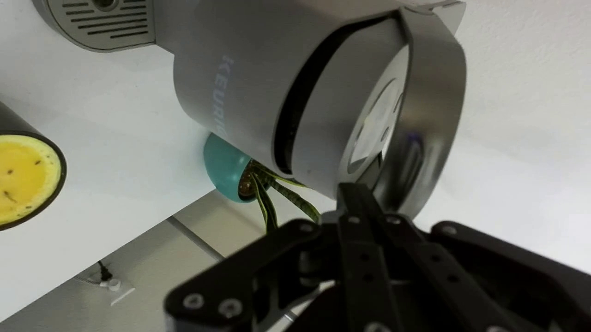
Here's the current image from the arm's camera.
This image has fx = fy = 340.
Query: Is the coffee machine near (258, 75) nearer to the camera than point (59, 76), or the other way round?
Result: The coffee machine near (258, 75), by the look of it.
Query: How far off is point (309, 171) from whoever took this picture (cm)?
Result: It's about 20.7 centimetres away.
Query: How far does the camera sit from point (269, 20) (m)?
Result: About 0.202 metres from the camera.
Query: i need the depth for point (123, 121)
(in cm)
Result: Somewhere near 43.6 centimetres.
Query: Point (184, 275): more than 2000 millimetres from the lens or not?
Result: no
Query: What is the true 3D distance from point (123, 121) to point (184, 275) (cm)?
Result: ~83.3 centimetres
